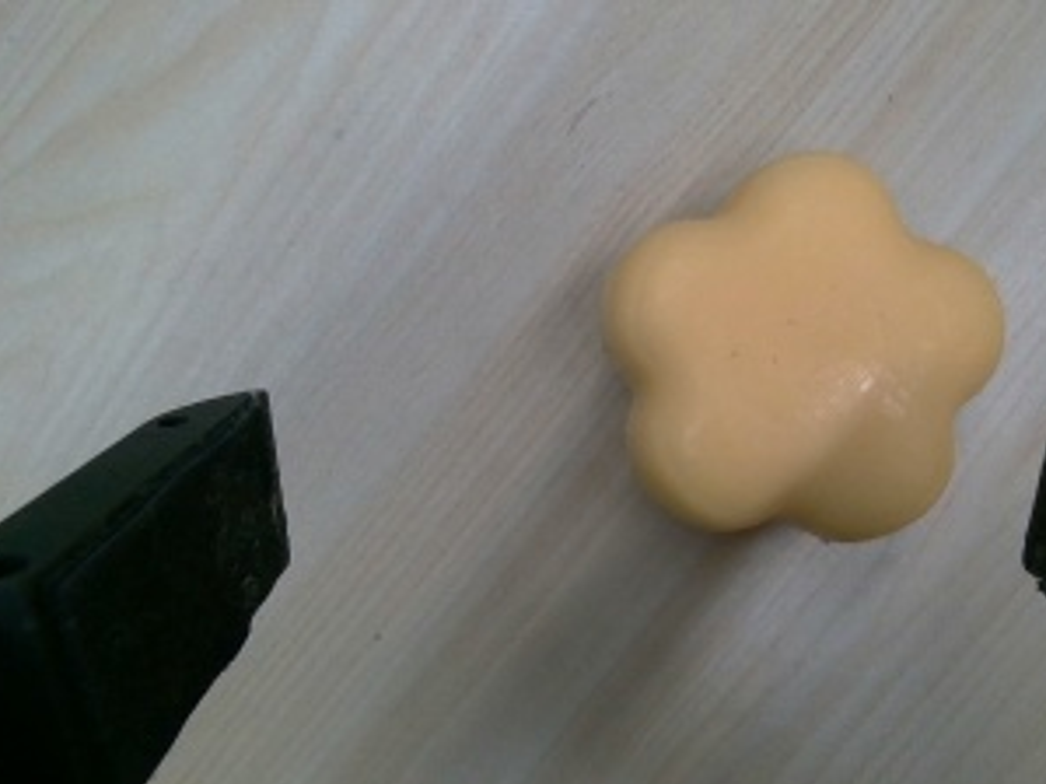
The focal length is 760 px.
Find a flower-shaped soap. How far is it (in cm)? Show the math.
Pixel: (802, 327)
Endpoints: (649, 236), (939, 489)
Size in the image = sqrt((939 - 649)^2 + (489 - 236)^2) = 385 px
Real size: about 6.1 cm
Distance = focal length * real size / size in the image = 760 * 6.1 / 385 = 12.0 cm
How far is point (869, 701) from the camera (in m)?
0.15
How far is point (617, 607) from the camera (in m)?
0.15
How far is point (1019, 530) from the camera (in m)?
0.15
